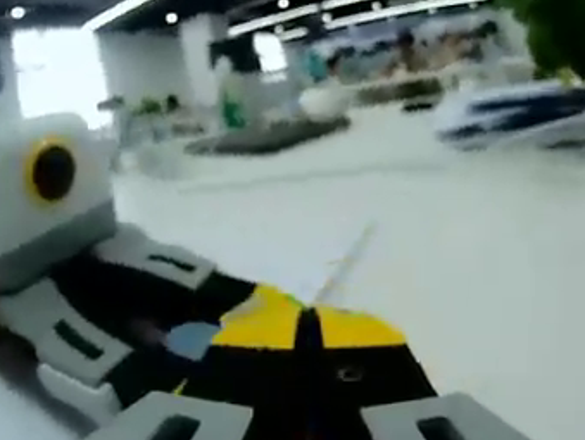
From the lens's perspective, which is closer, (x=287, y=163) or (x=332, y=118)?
(x=287, y=163)

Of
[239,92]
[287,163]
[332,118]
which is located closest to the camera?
[287,163]

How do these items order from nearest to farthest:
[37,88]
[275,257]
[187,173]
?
[275,257]
[187,173]
[37,88]

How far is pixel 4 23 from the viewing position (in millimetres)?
3027

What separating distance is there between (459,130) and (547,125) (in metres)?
0.121

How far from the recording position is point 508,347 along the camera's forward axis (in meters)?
0.125

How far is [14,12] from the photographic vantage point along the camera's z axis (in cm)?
304.4

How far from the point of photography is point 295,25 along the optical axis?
4706mm

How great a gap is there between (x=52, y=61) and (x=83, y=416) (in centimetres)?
523.2

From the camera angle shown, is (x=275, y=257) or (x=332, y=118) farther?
(x=332, y=118)

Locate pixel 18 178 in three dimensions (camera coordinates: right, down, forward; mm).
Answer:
(-102, -9, 109)

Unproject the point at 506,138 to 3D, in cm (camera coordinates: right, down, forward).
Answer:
(25.0, -8.4, 37.0)

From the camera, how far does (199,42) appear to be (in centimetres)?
513.6

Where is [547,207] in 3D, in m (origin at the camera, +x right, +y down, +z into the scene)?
(0.179, 0.001, 0.215)

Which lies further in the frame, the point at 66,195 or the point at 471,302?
the point at 471,302

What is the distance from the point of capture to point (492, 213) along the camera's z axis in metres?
0.235

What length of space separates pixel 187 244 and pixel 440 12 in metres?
5.477

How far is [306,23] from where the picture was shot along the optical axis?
4649 millimetres

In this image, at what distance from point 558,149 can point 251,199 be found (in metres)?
0.342

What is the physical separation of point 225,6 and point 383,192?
5.646m

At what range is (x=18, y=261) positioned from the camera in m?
0.113

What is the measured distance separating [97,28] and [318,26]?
328.7cm

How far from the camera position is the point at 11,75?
328.0 centimetres
